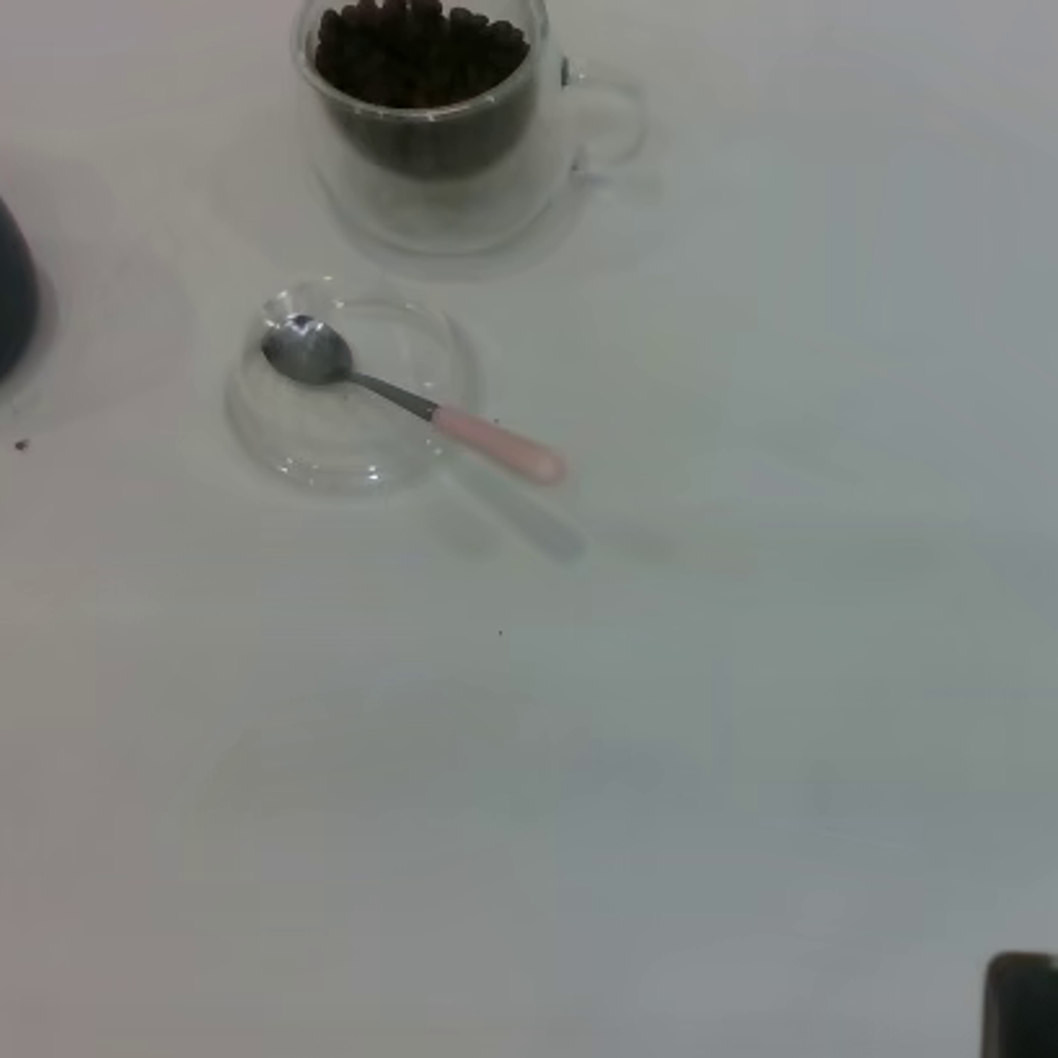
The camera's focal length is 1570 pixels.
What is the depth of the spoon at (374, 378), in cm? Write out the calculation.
Real span: about 11.4 cm
Edges: (266, 334), (560, 456)
Span in pixels = sqrt((560 - 266)^2 + (456 - 334)^2) = 318 px
Distance = focal length * real span / span in pixels = 1570 * 11.4 / 318 = 56.3 cm
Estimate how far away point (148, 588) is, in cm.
51.0
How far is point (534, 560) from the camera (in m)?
0.52
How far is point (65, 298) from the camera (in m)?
0.56
